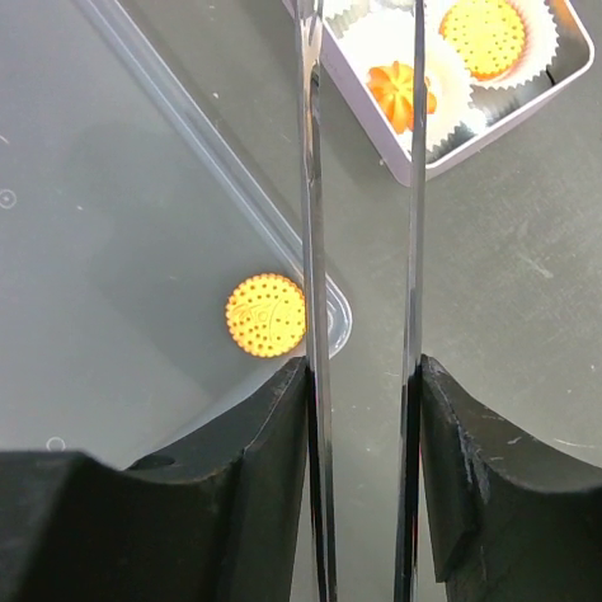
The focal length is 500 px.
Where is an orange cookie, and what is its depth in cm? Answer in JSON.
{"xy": [267, 305], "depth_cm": 28.8}
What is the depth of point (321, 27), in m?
0.259
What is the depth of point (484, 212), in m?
0.305
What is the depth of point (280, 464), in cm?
9.7
